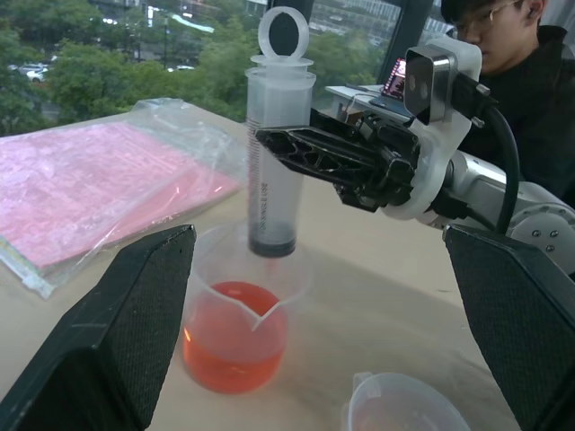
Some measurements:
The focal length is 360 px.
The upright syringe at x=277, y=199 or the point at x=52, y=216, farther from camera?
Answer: point at x=52, y=216
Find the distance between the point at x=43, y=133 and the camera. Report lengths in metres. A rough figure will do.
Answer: 0.50
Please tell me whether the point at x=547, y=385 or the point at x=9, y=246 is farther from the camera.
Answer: point at x=9, y=246
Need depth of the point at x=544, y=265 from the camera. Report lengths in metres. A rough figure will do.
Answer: 0.07
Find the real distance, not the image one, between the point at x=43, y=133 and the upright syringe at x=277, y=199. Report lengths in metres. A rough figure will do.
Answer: 0.44
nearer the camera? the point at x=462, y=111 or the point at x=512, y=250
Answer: point at x=512, y=250
